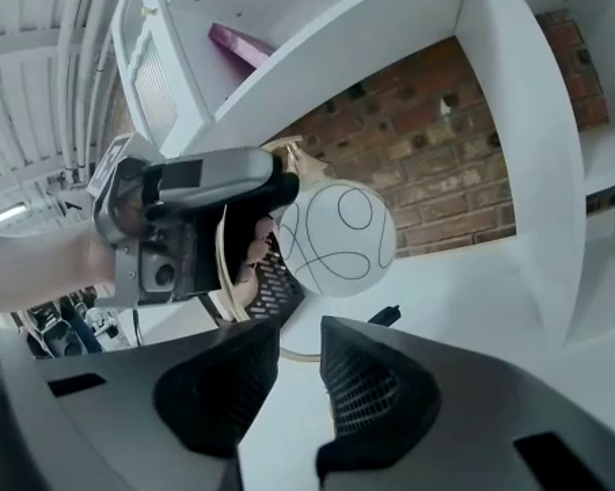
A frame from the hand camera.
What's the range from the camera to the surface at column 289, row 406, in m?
0.361 m

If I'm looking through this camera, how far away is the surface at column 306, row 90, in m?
0.301 m

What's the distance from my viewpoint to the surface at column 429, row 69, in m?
0.311 m

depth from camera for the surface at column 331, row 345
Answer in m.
0.104 m

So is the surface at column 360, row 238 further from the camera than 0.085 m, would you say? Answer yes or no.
yes

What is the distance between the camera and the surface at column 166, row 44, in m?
0.218 m

